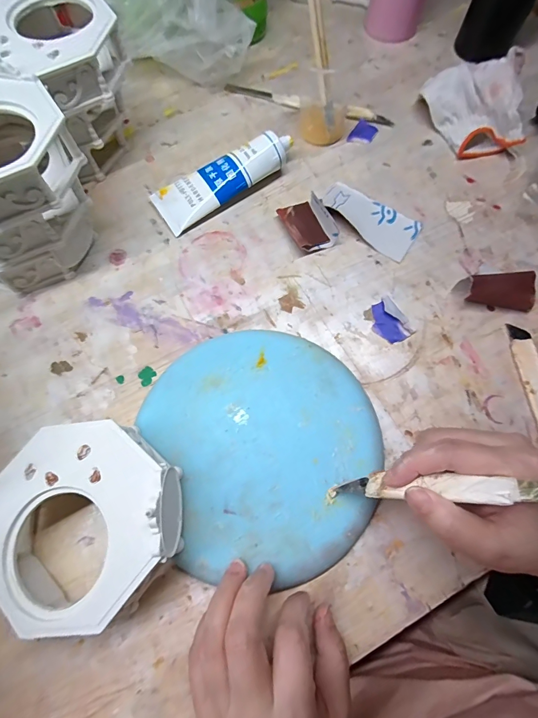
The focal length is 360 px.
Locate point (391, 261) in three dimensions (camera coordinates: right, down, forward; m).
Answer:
(0.113, -0.091, 0.330)

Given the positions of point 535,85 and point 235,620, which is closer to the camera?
point 235,620

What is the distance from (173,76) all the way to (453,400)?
1.570 feet

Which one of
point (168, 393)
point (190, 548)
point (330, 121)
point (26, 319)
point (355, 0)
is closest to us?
point (190, 548)

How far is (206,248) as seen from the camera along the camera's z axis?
0.338 metres

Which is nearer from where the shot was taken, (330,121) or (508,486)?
(508,486)

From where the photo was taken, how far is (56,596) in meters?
0.228

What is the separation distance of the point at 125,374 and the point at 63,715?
0.722ft

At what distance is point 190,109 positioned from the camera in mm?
410

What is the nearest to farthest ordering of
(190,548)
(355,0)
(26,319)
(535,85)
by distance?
1. (190,548)
2. (26,319)
3. (535,85)
4. (355,0)

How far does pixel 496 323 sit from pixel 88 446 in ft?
1.096

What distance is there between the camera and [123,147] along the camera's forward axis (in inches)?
14.92

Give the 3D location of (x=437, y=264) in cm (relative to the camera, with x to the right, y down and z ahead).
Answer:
(15.5, -8.8, 32.9)

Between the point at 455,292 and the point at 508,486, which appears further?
the point at 455,292

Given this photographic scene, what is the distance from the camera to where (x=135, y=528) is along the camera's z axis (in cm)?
20.6

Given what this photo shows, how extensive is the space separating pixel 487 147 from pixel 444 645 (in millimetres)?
508

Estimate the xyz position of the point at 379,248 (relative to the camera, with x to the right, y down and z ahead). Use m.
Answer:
(0.105, -0.104, 0.336)

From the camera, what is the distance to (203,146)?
1.271ft

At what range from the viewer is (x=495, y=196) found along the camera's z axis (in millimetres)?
359

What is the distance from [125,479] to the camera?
21.7 cm

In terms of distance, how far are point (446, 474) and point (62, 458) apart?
0.767ft

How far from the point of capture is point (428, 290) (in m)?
0.320

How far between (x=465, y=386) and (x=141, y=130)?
421 millimetres
